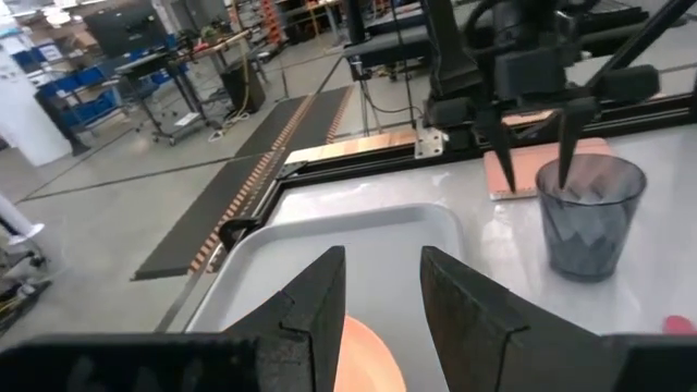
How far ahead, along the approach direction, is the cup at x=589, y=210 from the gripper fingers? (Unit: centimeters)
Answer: 21.1 cm in the pointing direction.
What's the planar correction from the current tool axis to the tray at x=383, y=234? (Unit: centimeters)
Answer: Move 3.9 cm right and 18.5 cm down.
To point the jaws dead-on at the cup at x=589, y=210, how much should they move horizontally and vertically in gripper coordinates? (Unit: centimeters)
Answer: The gripper should go 21.4 cm right and 6.8 cm down.
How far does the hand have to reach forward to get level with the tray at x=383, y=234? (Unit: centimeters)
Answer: Roughly 40.4 cm ahead of the tips.
